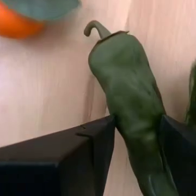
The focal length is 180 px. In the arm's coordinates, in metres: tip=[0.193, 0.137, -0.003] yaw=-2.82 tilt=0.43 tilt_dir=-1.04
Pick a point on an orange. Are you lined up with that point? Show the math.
Orange: at (4, 19)
Going straight down, the gripper lands at: (138, 128)
Gap right in the picture ≈ -0.075 m
Gap up in the picture ≈ 0.063 m
Picture right, in the arm's axes = (cos(yaw), sin(yaw)) = (cos(-2.82), sin(-2.82)) = (-0.949, -0.316)
Picture up, in the arm's axes = (-sin(yaw), cos(yaw)) = (0.316, -0.949)
Move = gap right × picture right + gap up × picture up = -0.075 × (-0.949, -0.316) + 0.063 × (0.316, -0.949) = (0.091, -0.036) m
New position = tip + move = (0.193, 0.137) + (0.091, -0.036) = (0.284, 0.101) m
Length of the move = √(0.091² + (-0.036)²) = 0.098 m
Lined up (within 0.02 m)? 0.098 ≥ 0.02, so no
